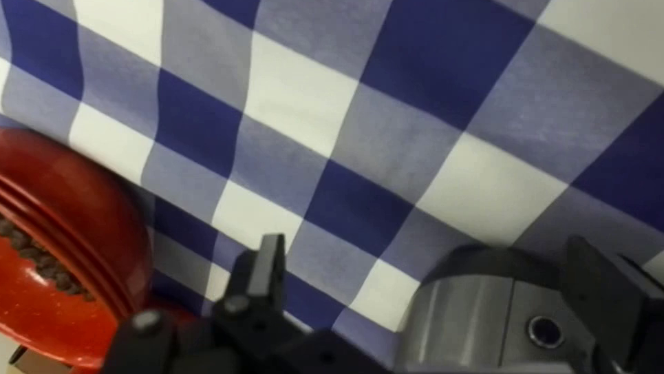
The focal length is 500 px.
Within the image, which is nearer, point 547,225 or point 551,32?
point 551,32

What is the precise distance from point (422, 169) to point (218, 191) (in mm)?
110

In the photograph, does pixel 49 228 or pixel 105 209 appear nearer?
pixel 49 228

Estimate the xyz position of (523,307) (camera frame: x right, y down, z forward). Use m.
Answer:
(0.068, 0.043, 0.179)

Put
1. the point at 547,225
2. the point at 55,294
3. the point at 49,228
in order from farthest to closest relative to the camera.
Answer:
the point at 55,294 > the point at 49,228 > the point at 547,225

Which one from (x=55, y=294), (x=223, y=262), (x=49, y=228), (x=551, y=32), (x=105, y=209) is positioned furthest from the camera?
(x=55, y=294)

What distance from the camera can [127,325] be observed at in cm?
10.5

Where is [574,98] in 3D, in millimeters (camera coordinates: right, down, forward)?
(75, -27, 157)

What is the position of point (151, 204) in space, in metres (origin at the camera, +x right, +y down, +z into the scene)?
(-0.103, 0.010, 0.287)

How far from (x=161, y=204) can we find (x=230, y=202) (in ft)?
0.166

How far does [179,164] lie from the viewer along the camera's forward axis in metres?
0.254

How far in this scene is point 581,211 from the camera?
0.181 m

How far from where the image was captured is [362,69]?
0.179m

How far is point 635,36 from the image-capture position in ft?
0.458

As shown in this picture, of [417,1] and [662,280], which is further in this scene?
[662,280]

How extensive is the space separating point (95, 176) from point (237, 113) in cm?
9.3

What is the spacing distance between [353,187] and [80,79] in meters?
0.142

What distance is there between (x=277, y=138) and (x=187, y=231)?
10.7 centimetres

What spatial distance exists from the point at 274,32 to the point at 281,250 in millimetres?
83

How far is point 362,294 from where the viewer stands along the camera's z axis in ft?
0.869

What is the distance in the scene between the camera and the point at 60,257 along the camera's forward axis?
218 mm

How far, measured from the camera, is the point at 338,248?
0.248m

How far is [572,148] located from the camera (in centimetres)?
16.8
